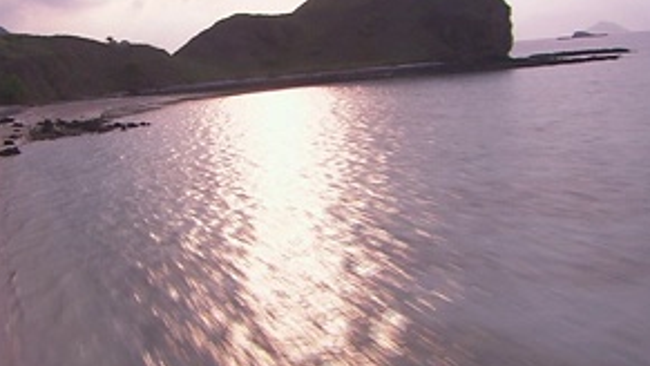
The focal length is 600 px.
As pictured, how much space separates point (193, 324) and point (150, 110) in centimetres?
6285

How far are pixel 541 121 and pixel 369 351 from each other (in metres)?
31.4

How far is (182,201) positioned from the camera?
18.0m

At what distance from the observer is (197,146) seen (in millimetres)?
33117

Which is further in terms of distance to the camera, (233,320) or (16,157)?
(16,157)

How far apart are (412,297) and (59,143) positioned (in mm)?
31497

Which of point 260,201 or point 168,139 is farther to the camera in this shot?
point 168,139

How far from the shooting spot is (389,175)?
2136cm

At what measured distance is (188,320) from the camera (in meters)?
9.10

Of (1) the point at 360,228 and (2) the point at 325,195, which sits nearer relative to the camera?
(1) the point at 360,228

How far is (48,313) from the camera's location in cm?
903

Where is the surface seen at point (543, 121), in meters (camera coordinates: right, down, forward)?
(11.81, -3.60, 37.02)

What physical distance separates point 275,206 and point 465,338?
9.04m

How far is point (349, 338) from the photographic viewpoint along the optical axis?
865 centimetres

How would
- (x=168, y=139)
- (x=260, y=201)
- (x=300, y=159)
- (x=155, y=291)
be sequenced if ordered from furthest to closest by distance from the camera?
(x=168, y=139), (x=300, y=159), (x=260, y=201), (x=155, y=291)

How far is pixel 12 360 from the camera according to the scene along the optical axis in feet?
24.2

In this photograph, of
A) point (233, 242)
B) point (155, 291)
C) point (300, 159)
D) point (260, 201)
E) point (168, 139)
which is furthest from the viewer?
point (168, 139)

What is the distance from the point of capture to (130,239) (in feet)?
44.6

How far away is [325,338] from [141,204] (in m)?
10.7

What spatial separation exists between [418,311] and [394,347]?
128 cm

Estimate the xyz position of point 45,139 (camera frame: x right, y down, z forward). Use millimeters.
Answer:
(-19302, -2916, 38374)

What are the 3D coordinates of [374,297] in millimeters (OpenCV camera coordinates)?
(677, 1812, 10121)

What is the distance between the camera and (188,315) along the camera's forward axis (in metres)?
9.26
